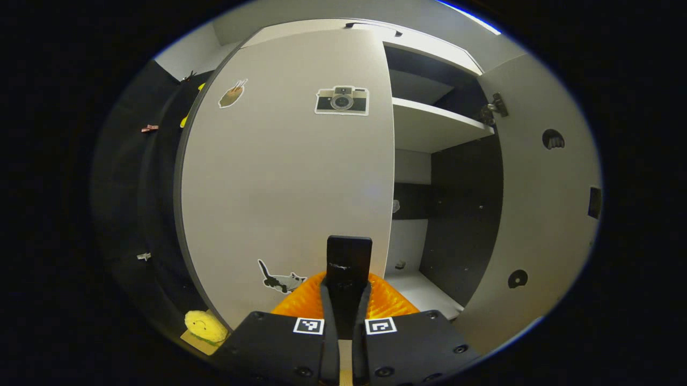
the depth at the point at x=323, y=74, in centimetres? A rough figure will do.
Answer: 15
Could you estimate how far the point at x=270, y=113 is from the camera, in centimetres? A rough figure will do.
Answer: 15
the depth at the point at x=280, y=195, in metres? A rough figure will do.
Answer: 0.15
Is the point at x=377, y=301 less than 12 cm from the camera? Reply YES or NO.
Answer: YES
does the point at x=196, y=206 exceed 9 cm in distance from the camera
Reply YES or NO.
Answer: YES
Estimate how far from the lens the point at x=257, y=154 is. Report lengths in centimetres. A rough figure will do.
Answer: 15
